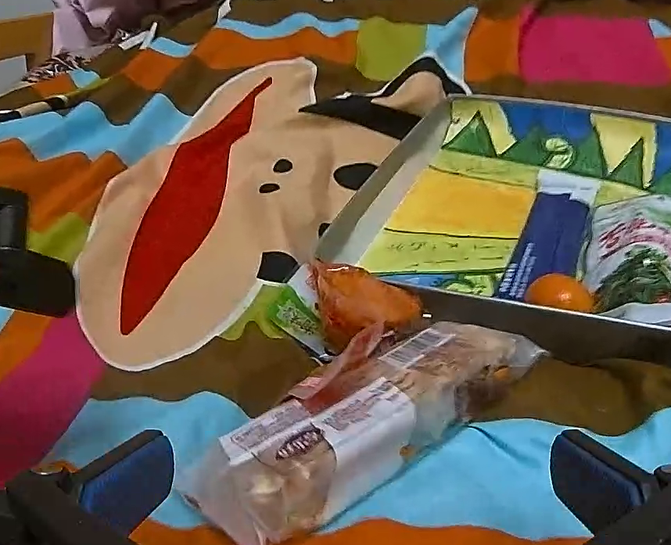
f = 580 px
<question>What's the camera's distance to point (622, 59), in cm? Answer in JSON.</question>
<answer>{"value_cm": 46.9}</answer>
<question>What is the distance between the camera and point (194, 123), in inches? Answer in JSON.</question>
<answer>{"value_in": 18.4}</answer>
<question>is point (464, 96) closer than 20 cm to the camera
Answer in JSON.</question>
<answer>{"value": false}</answer>
